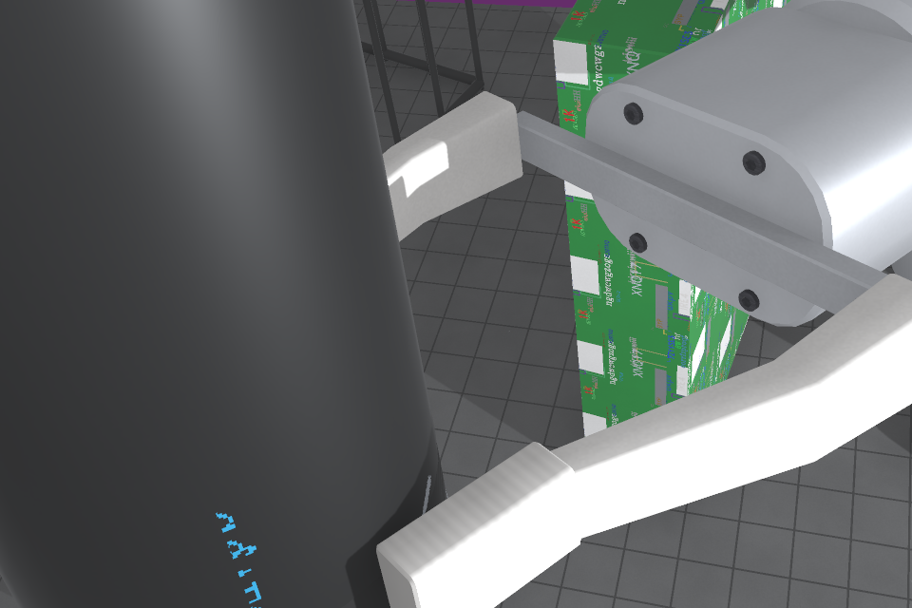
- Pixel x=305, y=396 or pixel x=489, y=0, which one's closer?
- pixel x=305, y=396
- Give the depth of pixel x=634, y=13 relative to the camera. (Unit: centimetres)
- 40.1 cm
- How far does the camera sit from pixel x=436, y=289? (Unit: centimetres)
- 72.1 cm
